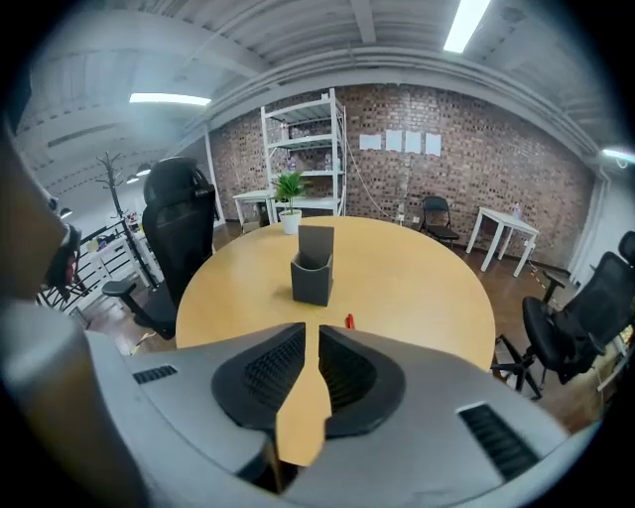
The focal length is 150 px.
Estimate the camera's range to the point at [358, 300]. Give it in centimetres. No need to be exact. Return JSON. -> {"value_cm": 33}
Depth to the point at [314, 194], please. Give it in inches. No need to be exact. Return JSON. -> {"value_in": 92}
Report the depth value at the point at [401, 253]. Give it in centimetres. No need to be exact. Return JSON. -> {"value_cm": 50}
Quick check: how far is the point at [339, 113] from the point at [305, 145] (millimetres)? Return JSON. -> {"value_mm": 639}
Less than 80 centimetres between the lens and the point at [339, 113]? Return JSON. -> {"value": false}
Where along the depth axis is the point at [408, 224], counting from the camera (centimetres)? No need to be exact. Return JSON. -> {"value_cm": 204}
